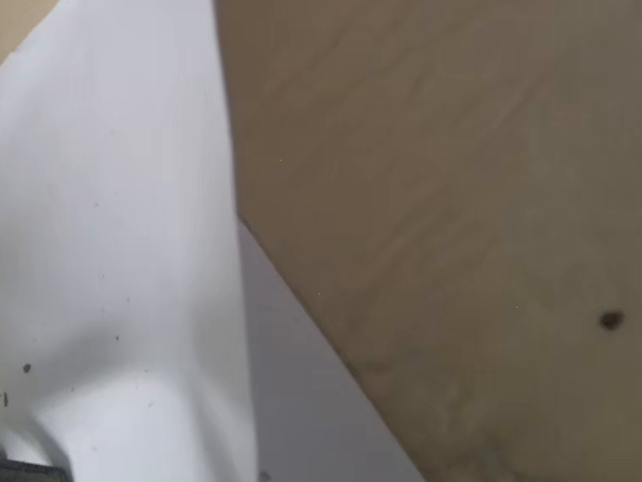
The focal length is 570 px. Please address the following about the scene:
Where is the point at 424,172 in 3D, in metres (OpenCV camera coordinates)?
(0.017, -0.011, 0.115)

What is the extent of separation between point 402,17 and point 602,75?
34mm

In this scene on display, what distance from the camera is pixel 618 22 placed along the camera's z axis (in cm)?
10.1

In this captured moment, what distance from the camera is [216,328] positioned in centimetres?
14.2

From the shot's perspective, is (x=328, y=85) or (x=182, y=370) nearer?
(x=328, y=85)

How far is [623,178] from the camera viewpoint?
3.96 inches

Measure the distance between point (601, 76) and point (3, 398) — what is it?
0.213 m

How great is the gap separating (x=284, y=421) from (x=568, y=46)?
3.31 inches

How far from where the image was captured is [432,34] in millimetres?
113

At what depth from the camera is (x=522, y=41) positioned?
0.350 feet

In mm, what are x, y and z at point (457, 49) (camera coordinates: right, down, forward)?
(21, -30, 111)

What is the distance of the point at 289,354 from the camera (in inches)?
5.14

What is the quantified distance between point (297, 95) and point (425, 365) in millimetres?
57

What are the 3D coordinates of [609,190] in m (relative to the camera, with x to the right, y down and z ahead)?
(0.039, -0.006, 0.101)

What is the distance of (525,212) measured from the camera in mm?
107

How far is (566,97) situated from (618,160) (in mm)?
11

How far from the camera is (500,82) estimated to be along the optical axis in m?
0.108

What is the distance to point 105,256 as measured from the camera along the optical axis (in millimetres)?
164

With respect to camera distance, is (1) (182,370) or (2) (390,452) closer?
(2) (390,452)

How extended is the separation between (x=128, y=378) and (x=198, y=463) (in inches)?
1.29
